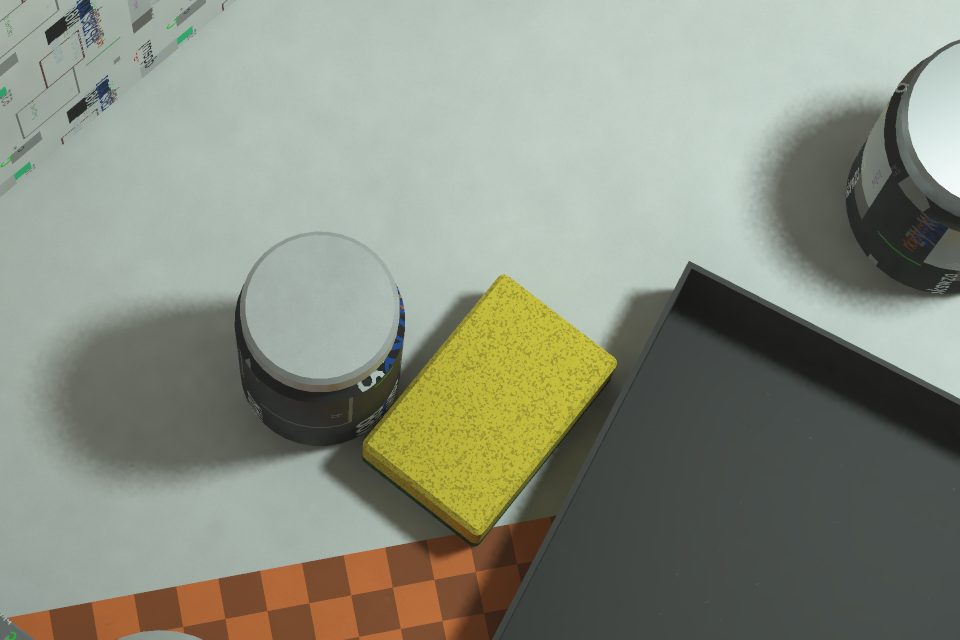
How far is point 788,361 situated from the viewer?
3.628 ft

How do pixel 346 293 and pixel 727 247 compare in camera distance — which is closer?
pixel 346 293

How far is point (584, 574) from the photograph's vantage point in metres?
1.078

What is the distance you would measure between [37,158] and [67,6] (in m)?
0.119

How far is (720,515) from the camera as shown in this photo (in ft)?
3.567

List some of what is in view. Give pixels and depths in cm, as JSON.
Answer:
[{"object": "sponge", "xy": [488, 410], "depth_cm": 106.9}]

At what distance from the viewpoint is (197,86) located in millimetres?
1127

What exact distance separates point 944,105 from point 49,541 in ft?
1.278

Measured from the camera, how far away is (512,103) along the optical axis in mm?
1132

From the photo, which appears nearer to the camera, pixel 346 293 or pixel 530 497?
pixel 346 293

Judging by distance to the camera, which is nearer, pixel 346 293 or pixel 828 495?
pixel 346 293

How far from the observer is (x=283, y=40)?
44.65 inches

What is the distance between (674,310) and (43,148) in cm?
26.6

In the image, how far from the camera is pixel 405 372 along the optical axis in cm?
109.9

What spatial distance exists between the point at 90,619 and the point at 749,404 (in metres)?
0.279

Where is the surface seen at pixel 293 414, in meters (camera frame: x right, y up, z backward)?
(-0.072, -0.036, -1.037)

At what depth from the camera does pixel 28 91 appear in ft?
3.408

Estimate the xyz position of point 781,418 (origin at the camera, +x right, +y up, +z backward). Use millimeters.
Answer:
(123, -40, -1099)
